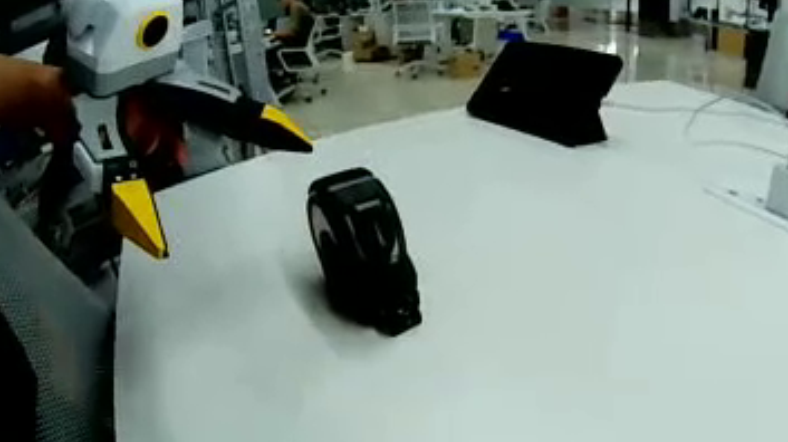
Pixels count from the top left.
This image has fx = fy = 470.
Can u tell how long the tape measure at (364, 248) is
=> 4.2 in.
